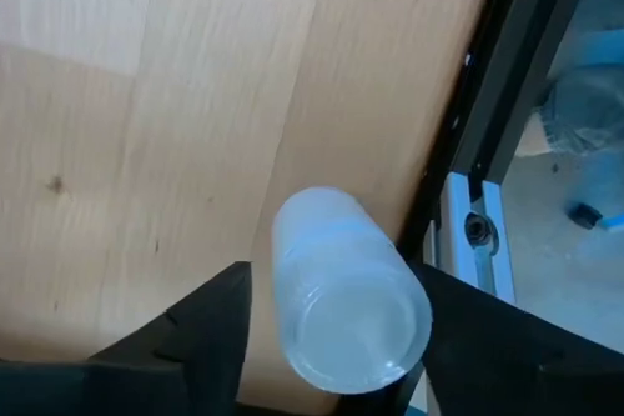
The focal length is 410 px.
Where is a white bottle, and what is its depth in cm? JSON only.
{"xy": [352, 301], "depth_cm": 7.7}
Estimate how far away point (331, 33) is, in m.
0.125
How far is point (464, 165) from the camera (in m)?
0.136
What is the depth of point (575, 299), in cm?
111.8
